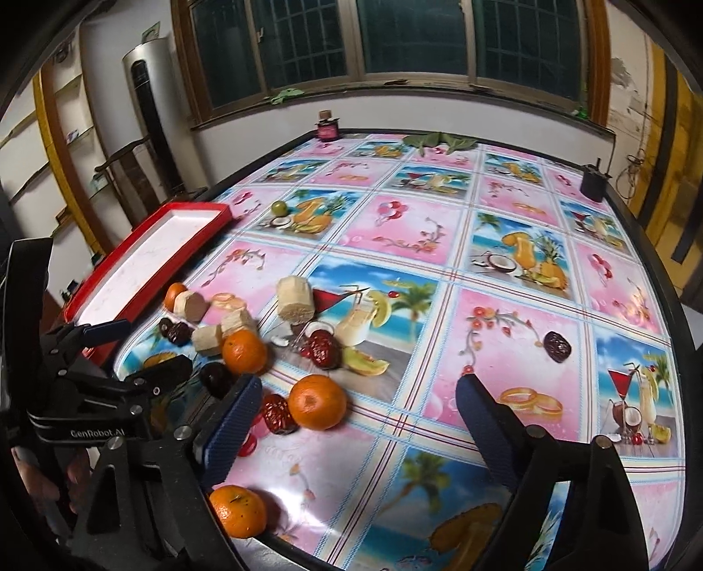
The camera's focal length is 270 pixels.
Width of the orange please. No need to be exact. -> ~4cm
What's the as-the-crow-flies distance from the lone date at (557,346) to the orange at (317,402)? No need to be exact. -> ~19cm
Distance of the lone date from the lens? No need to be exact. -> ~17cm
